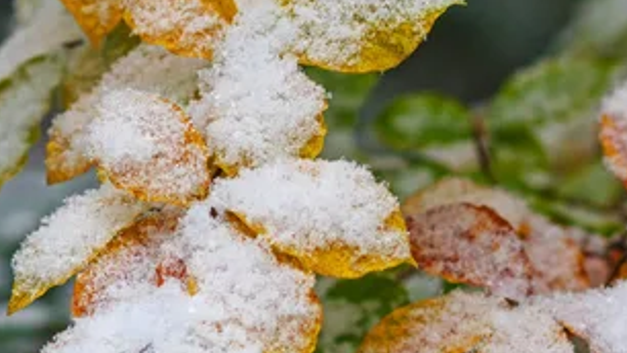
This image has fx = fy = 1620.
Say how much deeper the green leaf at (5, 130) sits than the surface at (271, 206). Give it in mm. No need to be exact. Answer in a sentence. The distance from the camera to the green leaf at (5, 130) minus the distance to the surface at (271, 206) comes out to 91 mm.
How far does the yellow leaf at (318, 214) lie from the point of view of this shot (mm)? No need to be exact. Answer in a sentence. Relative to the camera, the yellow leaf at (318, 214) sits at a depth of 420 mm.
Let me know the depth of the surface at (335, 339). Give it in mm. No need to be exact. Answer in a sentence. The distance from the camera to the surface at (335, 339) is 517 mm.
Tell me the distance from the viewpoint to the surface at (455, 255). Give it in mm. No need to be exact. Answer in a sentence. Measured from the camera, the surface at (455, 255) is 485 mm away.
Is the surface at (171, 327) nearer than 620 mm to the camera or not? Yes or no? yes
Could you work out the distance between the green leaf at (5, 130) and the yellow leaf at (318, 214) (mm)? No need to be exact. Answer in a sentence. The green leaf at (5, 130) and the yellow leaf at (318, 214) sit about 138 mm from each other.
In three-dimensional space, how far apart are the surface at (335, 339) and the surface at (171, 327) (mm)? No need to be exact. Answer in a sentence. The distance of the surface at (335, 339) from the surface at (171, 327) is about 114 mm.
